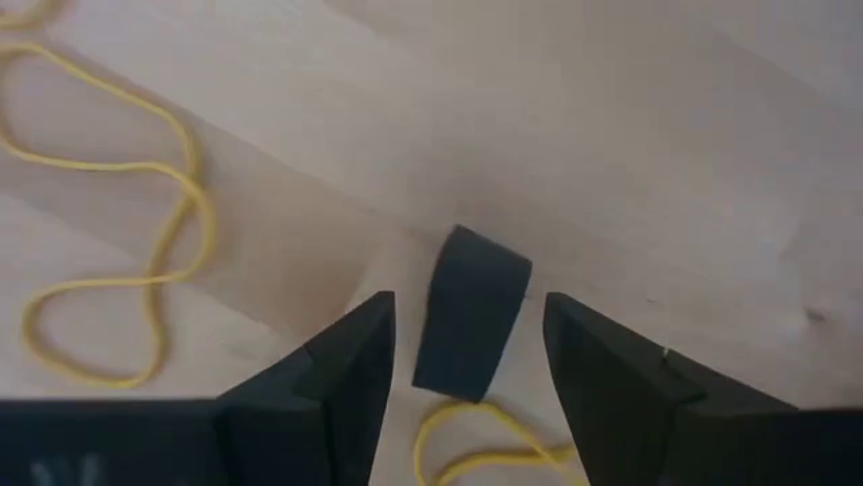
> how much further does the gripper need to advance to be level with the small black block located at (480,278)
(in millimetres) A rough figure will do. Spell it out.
nineteen millimetres
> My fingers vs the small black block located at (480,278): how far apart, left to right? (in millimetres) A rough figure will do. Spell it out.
right by four millimetres
